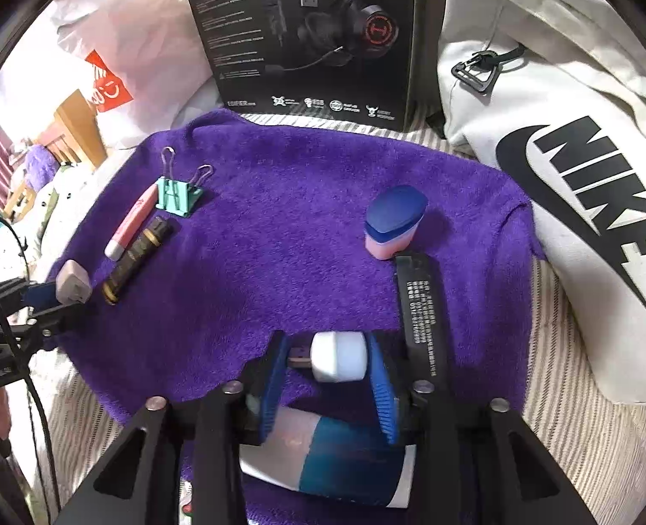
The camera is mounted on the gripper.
What is the distance between the camera and pixel column 393, row 248?
13.3 centimetres
Pixel column 255, row 355 nearer to the lens than pixel column 409, row 74? (Y/N)
Y
How far is pixel column 409, row 74 located from pixel column 340, row 206?
12.8 centimetres
pixel column 218, row 186 or pixel column 340, row 206 nearer to camera
pixel column 340, row 206
What's the distance to pixel column 495, row 377 from the camera position?
8.8 centimetres
Please report the distance between the lens and pixel column 483, row 248.
12.7 centimetres
What distance is there between pixel column 218, row 186 and pixel column 255, row 355?
13.6 centimetres
What's the distance between pixel column 483, row 248 and pixel column 495, row 377?
7.2 centimetres
